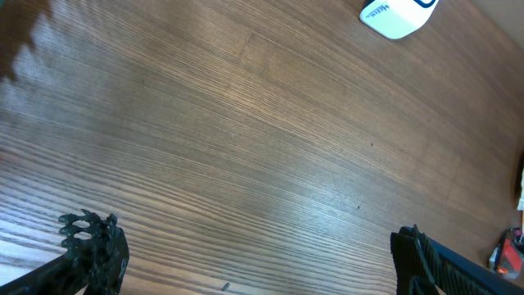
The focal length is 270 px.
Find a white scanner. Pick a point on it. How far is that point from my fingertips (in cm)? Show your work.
Where the fingertips would meet: at (260, 242), depth ≈ 9.5 cm
White scanner: at (395, 17), depth ≈ 38.9 cm
Ahead = object depth − fingertip depth = 38.9 − 9.5 = 29.4 cm
Right of the fingertips ≈ 19.7 cm
Down from the fingertips ≈ -22.6 cm
Distance = √(ahead² + right² + down²) = √(29.4² + 19.7² + (-22.6)²) = 42.0 cm
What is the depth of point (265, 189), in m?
0.368
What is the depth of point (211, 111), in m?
0.335
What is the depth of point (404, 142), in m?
0.464
